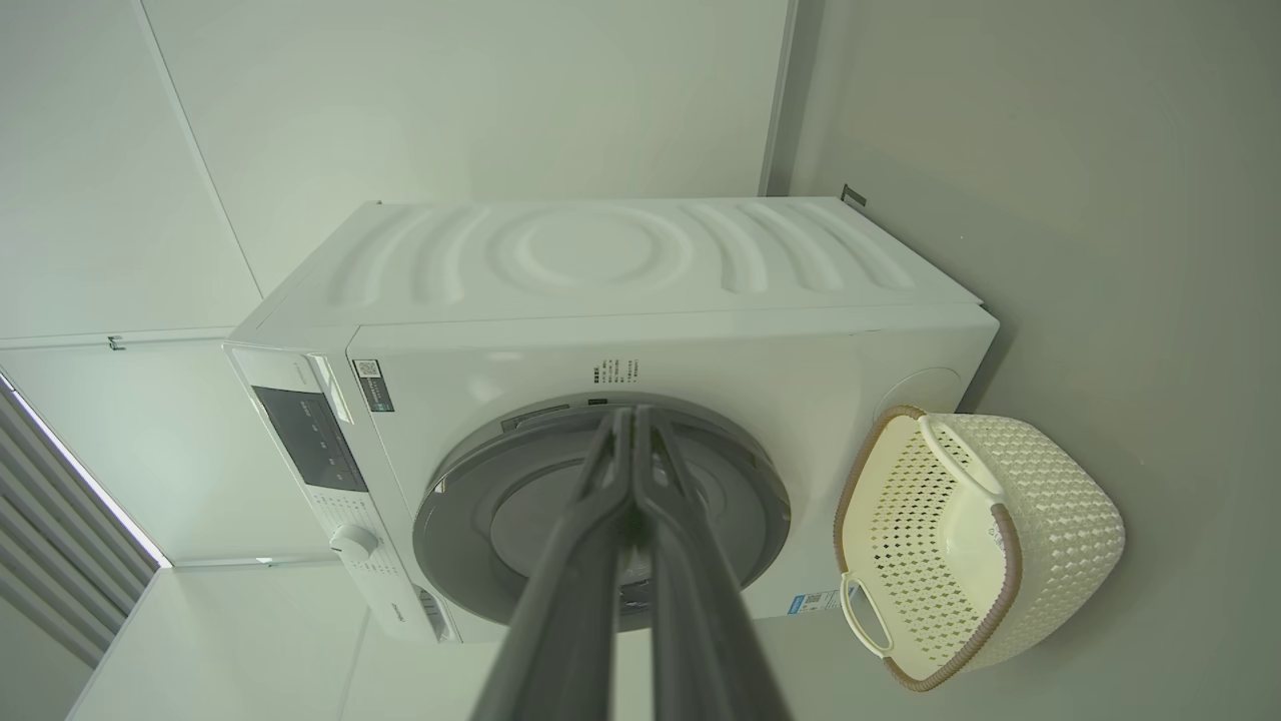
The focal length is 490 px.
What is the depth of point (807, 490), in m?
0.63
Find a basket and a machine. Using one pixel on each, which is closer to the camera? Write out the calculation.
Basket: at (1061, 521), depth ≈ 39.9 cm
Machine: at (621, 289), depth ≈ 54.5 cm
Compare the depths: 39.9 < 54.5
Closer: basket
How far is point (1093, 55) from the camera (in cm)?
42.7
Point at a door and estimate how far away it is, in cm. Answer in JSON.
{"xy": [460, 521], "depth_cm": 56.9}
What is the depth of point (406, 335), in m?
0.46
